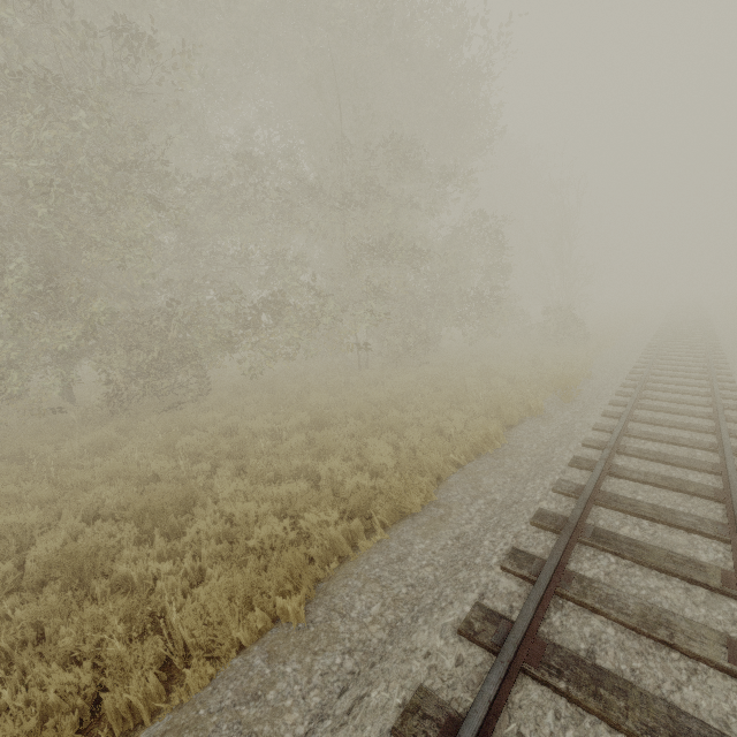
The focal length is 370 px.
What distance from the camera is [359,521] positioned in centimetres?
592

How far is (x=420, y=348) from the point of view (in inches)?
663

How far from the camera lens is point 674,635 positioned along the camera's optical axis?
3.19 metres

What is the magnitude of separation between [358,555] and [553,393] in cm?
903

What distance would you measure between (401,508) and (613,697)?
3.16 meters

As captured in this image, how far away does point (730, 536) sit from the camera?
4332mm

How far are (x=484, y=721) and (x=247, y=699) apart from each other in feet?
6.20

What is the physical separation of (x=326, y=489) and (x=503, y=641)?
3.81 m

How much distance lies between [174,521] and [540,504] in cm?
565

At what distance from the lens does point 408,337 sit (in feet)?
52.6

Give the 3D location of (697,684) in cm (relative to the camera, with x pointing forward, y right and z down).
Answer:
(285, 255, 245)

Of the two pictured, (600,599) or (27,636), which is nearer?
(600,599)

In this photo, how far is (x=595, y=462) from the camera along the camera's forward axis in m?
6.23

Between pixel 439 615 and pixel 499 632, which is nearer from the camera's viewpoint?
pixel 499 632

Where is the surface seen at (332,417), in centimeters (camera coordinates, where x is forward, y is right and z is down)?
(1009, -99, 134)

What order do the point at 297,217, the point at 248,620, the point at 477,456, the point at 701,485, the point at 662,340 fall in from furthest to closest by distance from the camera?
the point at 662,340 → the point at 297,217 → the point at 477,456 → the point at 701,485 → the point at 248,620

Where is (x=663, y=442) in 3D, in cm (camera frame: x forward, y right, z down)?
(696, 558, 140)

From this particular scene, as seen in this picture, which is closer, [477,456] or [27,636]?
[27,636]

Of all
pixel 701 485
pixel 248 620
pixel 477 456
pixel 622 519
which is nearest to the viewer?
pixel 248 620

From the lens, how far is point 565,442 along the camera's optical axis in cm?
724

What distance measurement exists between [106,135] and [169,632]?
33.7ft

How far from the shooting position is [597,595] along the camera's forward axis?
142 inches

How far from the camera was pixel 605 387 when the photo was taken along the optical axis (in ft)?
35.7
